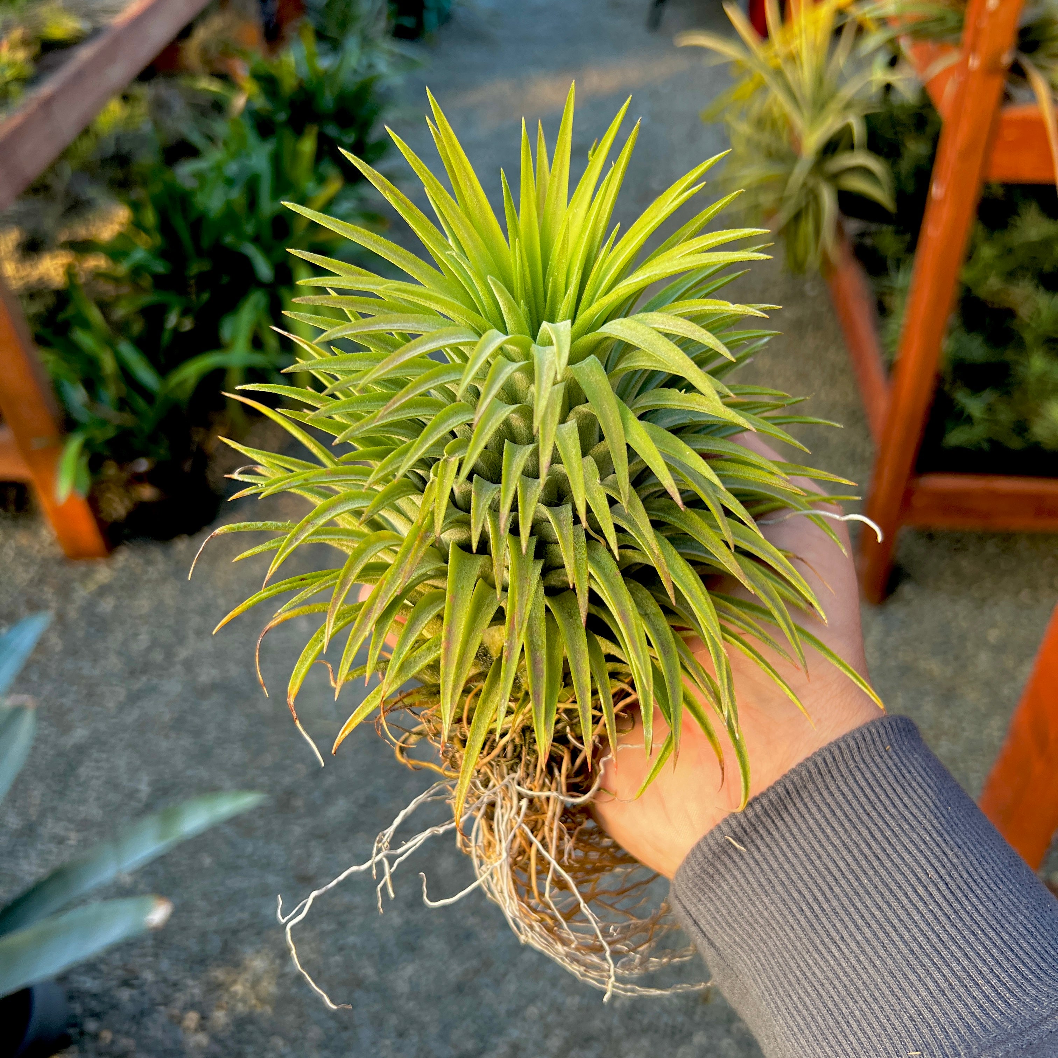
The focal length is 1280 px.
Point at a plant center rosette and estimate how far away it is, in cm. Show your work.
Position in the image: (534, 514)
Endpoints: (522, 133), (566, 965)
Apparent size = √((566 - 522)² + (965 - 133)²) = 833 px
True size ≈ 20.0 cm
Distance = focal length · true size / apparent size = 1280 · 20.0 / 833 = 30.7 cm
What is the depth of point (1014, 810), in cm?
45.5
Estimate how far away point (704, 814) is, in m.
0.338
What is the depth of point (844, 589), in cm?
35.6
